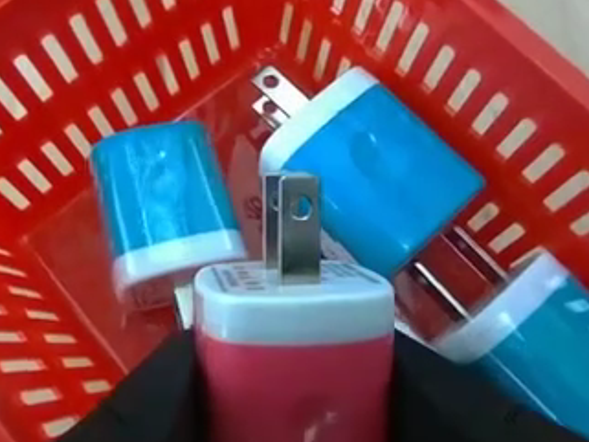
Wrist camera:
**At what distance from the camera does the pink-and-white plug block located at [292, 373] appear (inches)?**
Around 3.2 inches

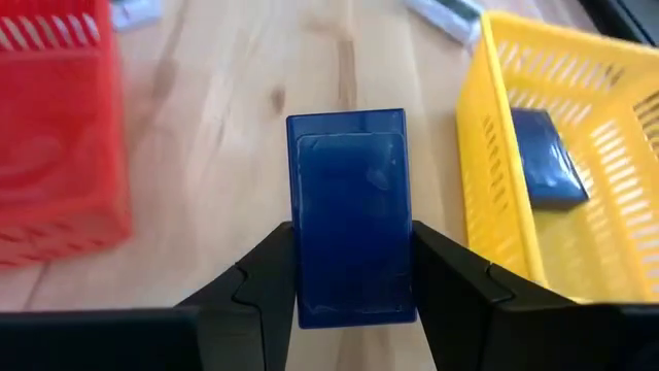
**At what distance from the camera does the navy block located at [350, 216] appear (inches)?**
Around 3.7 inches

